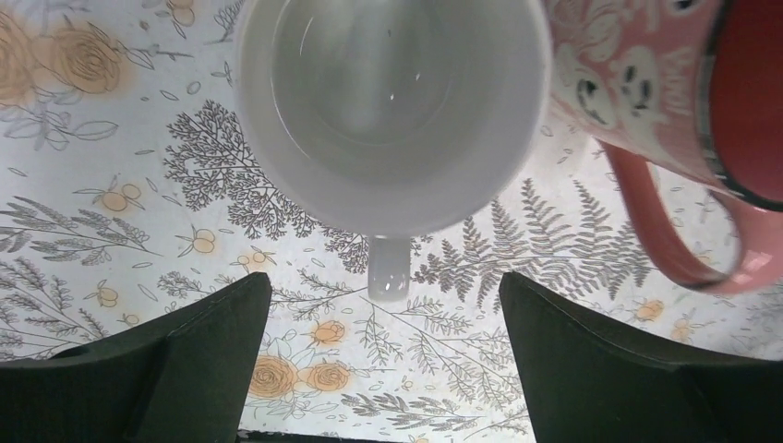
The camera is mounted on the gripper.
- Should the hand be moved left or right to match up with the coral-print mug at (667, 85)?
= right
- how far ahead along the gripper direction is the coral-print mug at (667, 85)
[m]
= 0.005
